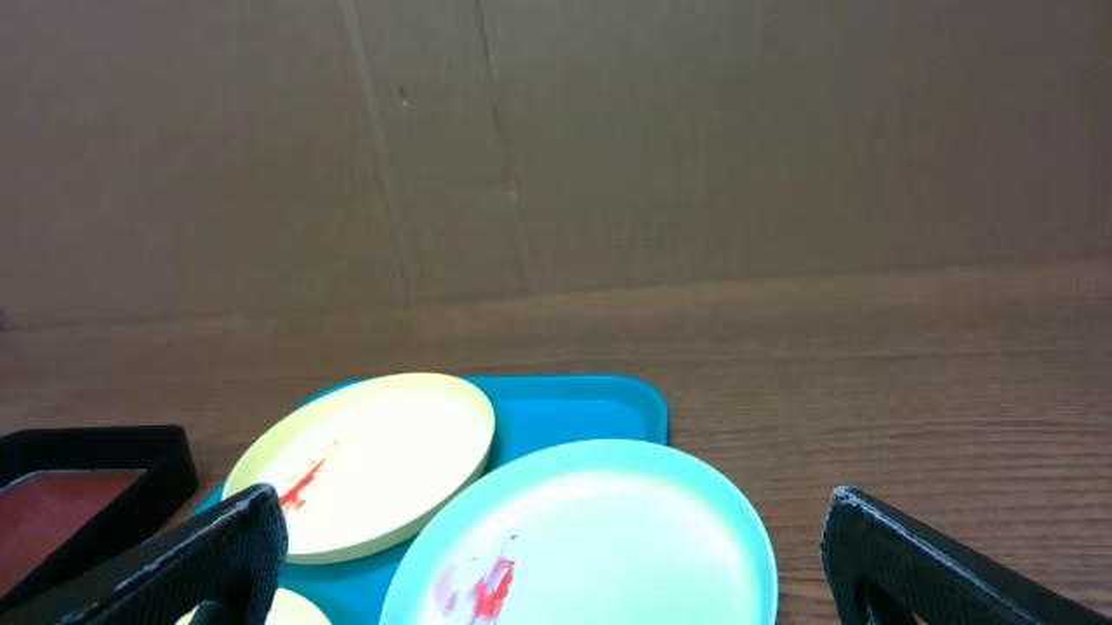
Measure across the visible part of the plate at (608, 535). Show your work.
Real size ≈ 17.7 cm
Edge pixels: (423, 532), (765, 532)
Size in pixels = 765 - 423 = 342 px
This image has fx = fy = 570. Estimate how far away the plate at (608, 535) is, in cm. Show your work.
Depth = focal length * real size / size in pixels = 570 * 17.7 / 342 = 29.5 cm
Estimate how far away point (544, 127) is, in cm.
57.5
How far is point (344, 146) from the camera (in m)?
0.622
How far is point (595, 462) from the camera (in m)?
0.335
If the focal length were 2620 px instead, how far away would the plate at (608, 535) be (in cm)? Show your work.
Depth = focal length * real size / size in pixels = 2620 * 17.7 / 342 = 135.6 cm
